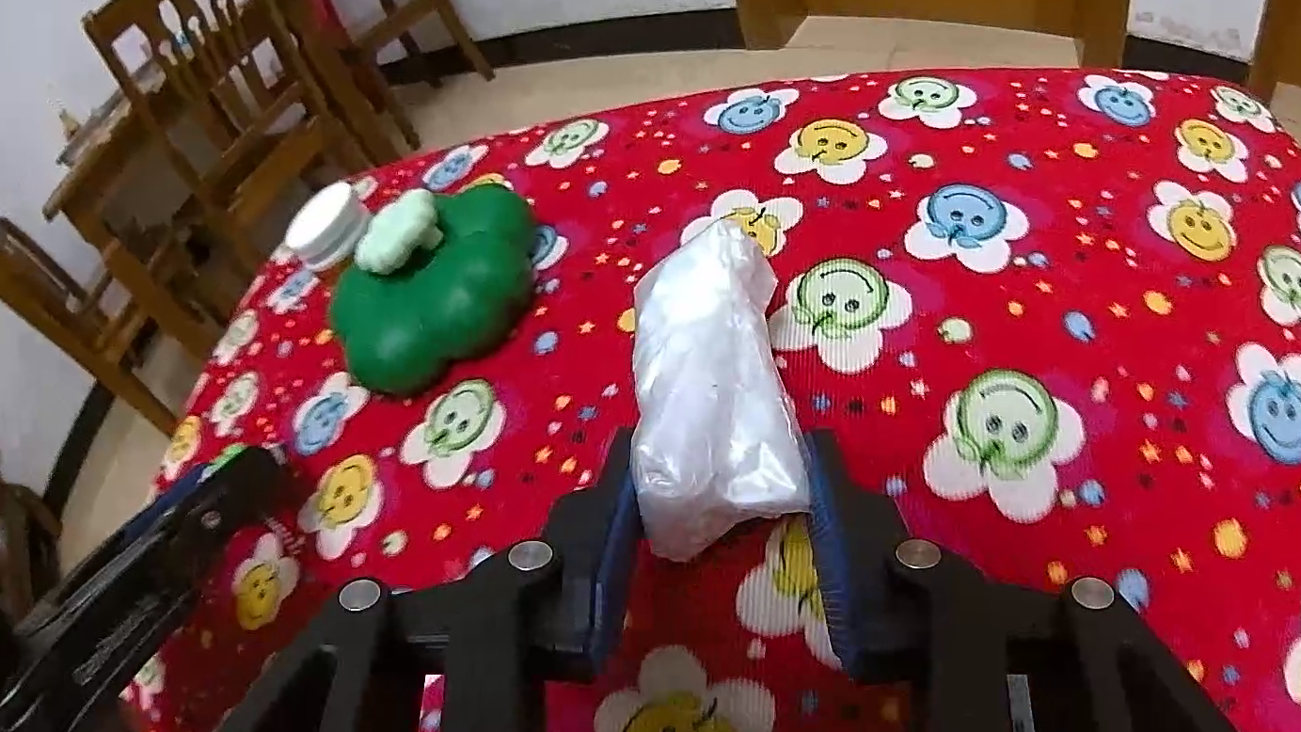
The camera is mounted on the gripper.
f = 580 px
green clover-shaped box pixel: 435,298
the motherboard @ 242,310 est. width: Motherboard not found
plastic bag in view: Yes
